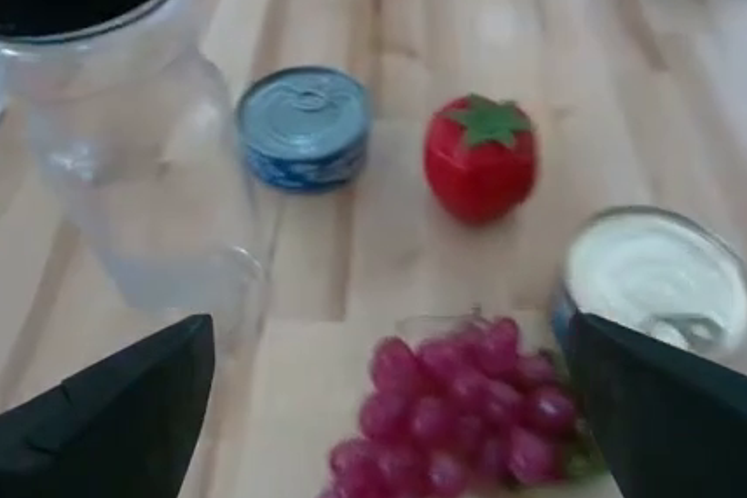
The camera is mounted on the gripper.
| measured fingertip distance to the red strawberry-like fruit near (480, 140) | 20 centimeters. |
| the small blue-banded can near (306, 105) side-to-side offset from the gripper axis | Left by 3 centimeters. |
| up-down alignment to the small blue-banded can near (306, 105), tool frame | Up by 1 centimeter. |
| L/R of the tin can near (650, 268) w.r.t. gripper | Right. |
| the tin can near (650, 268) axial distance ahead of gripper | 15 centimeters. |
| the small blue-banded can near (306, 105) distance along gripper axis | 26 centimeters. |
